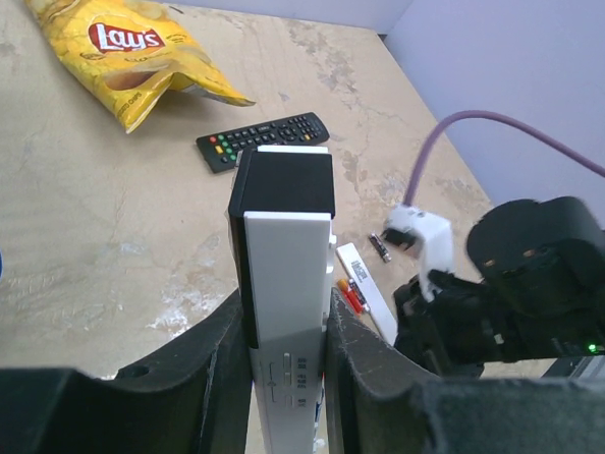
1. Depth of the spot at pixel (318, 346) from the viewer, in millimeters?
Around 112 millimeters.
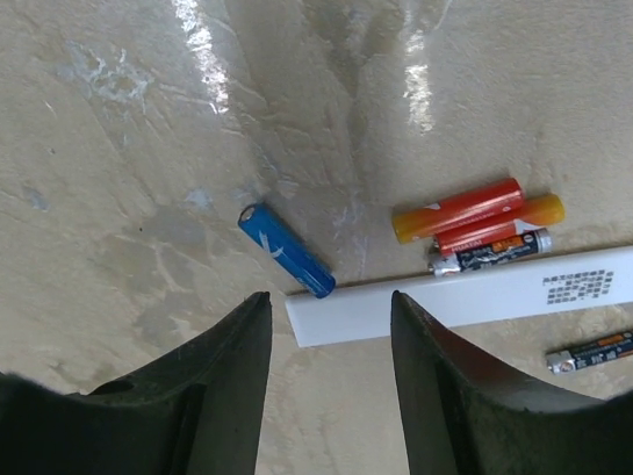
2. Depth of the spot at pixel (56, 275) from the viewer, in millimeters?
Around 175 millimeters.
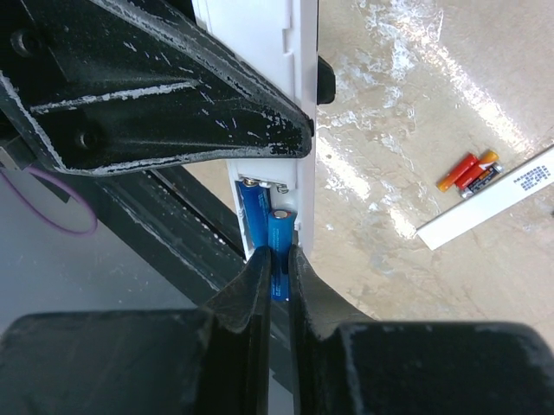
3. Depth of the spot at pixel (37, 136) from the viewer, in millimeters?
Around 100 millimeters.
